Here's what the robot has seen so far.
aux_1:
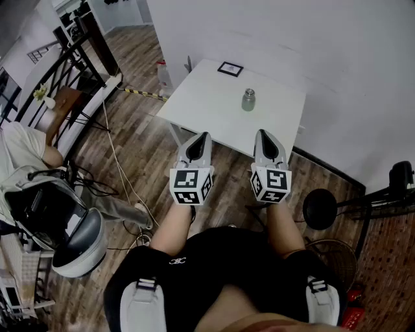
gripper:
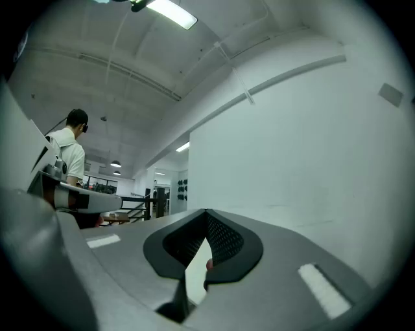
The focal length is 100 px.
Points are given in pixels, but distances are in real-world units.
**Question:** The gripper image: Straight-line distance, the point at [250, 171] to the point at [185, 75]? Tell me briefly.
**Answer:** Somewhere around 221.6cm.

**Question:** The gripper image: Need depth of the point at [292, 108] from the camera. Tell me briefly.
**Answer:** 57.8cm.

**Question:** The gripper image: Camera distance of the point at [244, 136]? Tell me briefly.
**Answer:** Depth: 85.2cm.

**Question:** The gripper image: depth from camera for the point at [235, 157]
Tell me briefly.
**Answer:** Estimated at 87.1cm.

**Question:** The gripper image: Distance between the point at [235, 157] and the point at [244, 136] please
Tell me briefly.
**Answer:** Best guess: 20.2cm.

